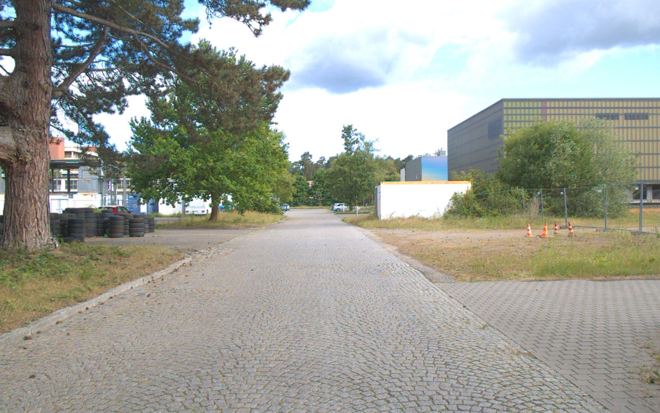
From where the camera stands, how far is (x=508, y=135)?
172 ft

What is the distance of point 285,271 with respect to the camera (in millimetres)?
13017

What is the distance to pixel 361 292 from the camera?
9.91m

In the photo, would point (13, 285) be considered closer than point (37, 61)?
Yes

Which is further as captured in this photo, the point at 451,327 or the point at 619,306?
the point at 619,306

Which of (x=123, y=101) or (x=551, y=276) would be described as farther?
(x=123, y=101)

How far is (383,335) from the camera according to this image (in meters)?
6.55

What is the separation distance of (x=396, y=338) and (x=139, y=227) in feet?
72.2

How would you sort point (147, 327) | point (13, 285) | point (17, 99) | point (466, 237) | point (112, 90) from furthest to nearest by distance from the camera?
1. point (466, 237)
2. point (112, 90)
3. point (17, 99)
4. point (13, 285)
5. point (147, 327)

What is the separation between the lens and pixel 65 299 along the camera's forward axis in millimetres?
8906

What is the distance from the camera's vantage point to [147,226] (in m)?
32.1

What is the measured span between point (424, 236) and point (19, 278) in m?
17.8

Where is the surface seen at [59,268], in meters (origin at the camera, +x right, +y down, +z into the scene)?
(-5.00, 1.09, 10.60)

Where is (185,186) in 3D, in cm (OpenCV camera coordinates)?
(-921, -123, 3655)

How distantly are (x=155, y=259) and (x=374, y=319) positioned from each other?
8.34 m

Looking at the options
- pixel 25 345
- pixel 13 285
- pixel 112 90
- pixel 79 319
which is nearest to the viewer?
pixel 25 345

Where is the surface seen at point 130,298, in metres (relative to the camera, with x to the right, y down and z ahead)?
(-3.39, 1.49, 9.77)

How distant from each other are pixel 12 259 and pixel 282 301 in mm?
6932

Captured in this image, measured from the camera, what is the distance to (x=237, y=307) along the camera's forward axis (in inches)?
336

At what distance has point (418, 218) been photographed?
35957 mm

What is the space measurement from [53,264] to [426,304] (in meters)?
7.87

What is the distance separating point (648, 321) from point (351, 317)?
3.78 meters

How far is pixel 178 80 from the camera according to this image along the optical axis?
17.4 m
